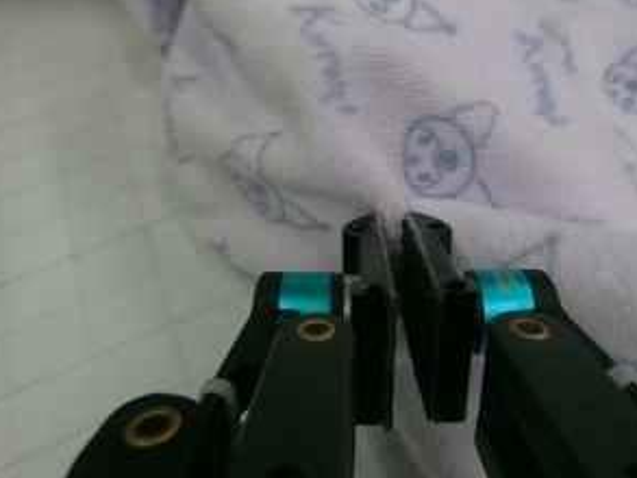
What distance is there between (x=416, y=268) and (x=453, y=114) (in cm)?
5.3

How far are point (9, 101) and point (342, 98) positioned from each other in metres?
0.162

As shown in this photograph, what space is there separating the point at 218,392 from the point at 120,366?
8.2 centimetres

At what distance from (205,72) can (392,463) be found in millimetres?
137

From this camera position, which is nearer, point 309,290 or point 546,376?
point 546,376

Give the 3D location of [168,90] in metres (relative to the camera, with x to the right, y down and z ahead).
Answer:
(-0.052, -0.052, 0.167)

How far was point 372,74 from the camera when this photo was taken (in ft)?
0.425

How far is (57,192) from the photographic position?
0.176 metres

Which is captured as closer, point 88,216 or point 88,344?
point 88,344

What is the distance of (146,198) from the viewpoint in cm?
16.9

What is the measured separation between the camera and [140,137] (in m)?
0.186

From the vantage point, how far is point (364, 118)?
127 mm

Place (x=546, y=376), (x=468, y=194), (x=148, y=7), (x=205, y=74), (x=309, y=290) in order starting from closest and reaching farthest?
1. (x=546, y=376)
2. (x=309, y=290)
3. (x=468, y=194)
4. (x=205, y=74)
5. (x=148, y=7)

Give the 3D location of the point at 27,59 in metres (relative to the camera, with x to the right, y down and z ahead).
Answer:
(-0.135, -0.084, 0.225)

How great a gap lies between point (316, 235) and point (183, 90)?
0.247ft

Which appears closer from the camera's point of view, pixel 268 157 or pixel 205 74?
pixel 268 157

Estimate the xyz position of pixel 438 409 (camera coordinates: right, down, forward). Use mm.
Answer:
(21, 30, 81)

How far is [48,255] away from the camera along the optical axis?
16.1cm

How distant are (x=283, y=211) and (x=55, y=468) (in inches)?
3.47

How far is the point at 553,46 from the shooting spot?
0.182m

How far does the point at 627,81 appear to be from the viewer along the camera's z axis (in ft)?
0.562

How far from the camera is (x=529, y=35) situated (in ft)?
0.598

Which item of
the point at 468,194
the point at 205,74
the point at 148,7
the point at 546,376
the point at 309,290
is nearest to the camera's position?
the point at 546,376
